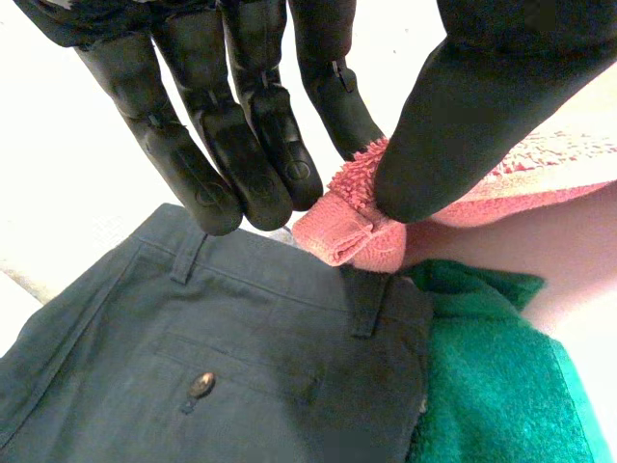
[request] How far is the point at 35,192 from where the picture was taken?
[reply] 0.514 m
[request] Which is closest to the camera between the green cloth at 492,387 and the point at 474,314?
[reply] The green cloth at 492,387
[request] quick check: the point at 417,265 or the point at 283,330 closer to cam?
[reply] The point at 283,330
[request] depth check: the point at 422,340 vs the point at 553,376, which is farther
[reply] The point at 422,340
[request] How much distance separates the camera from the point at 459,298?
[reply] 0.263 m
[request] What is the true 3D distance from the green cloth at 492,387 to the point at 474,314?
[reply] 0.056 m
